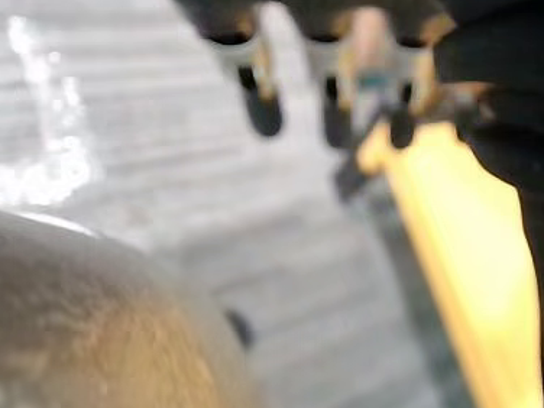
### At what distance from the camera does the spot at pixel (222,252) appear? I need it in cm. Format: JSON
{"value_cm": 53.0}

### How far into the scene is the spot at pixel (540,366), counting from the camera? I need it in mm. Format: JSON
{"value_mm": 66}

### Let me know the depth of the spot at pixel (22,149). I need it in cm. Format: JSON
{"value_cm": 53.8}

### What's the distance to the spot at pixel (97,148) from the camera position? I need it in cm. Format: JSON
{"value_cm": 55.3}

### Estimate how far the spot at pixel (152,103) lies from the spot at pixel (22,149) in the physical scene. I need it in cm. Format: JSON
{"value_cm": 14.9}

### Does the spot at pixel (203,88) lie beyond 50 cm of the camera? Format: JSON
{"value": true}

